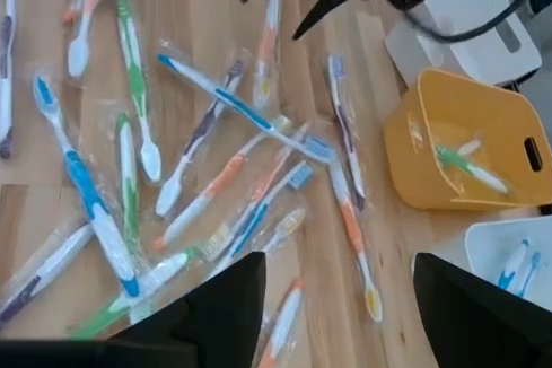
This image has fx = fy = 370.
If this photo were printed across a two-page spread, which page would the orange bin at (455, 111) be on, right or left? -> right
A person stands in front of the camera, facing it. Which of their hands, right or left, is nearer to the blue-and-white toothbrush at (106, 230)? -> right
